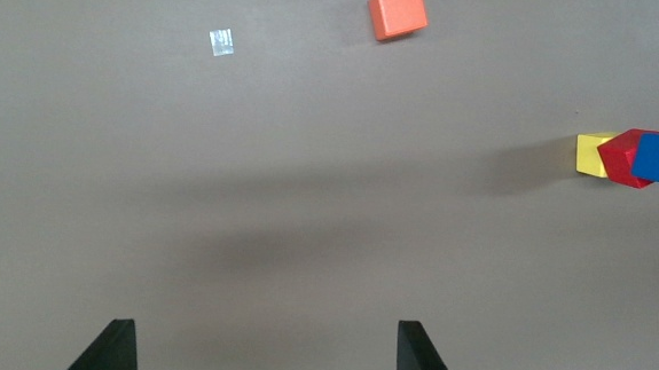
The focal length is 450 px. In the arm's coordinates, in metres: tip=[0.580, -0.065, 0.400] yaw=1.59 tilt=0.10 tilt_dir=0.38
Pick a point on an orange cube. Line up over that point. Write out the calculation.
Orange cube: pixel (398, 8)
Where the gripper would land: (275, 152)
Error right in the picture ~ 0.142 m
Error up in the picture ~ 0.167 m
Picture right, in the arm's axes = (cos(yaw), sin(yaw)) = (cos(1.59), sin(1.59)) = (-0.019, 1.000)
Picture up, in the arm's axes = (-sin(yaw), cos(yaw)) = (-1.000, -0.019)
Move = error right * picture right + error up * picture up = 0.142 * (-0.019, 1.000) + 0.167 * (-1.000, -0.019) = (-0.170, 0.139) m
Target = tip + move = (0.580, -0.065) + (-0.170, 0.139) = (0.410, 0.074) m
Length of the move = sqrt((-0.170)**2 + 0.139**2) = 0.220 m
Lined up before moving (within 0.02 m)? 0.220 >= 0.02, so no
